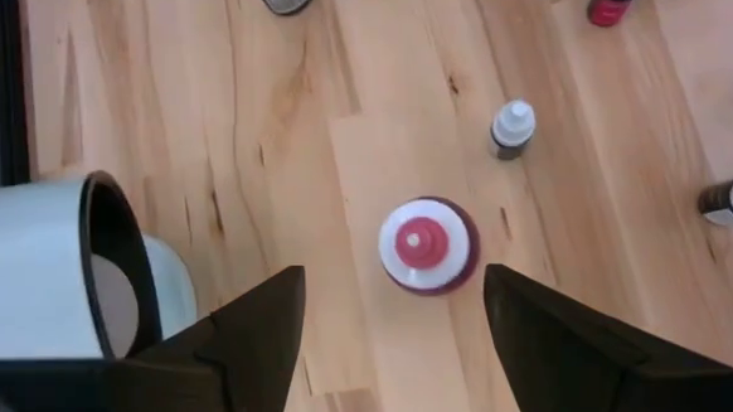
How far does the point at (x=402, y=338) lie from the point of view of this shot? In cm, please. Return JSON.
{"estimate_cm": 21.2}
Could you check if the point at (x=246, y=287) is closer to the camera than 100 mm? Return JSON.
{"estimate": false}
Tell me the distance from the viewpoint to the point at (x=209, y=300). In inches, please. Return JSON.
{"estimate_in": 9.5}
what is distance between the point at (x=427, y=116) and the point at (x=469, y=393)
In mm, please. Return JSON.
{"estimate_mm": 145}
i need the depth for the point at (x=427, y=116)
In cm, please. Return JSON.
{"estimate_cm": 22.3}
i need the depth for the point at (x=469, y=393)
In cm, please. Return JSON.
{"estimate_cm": 20.2}
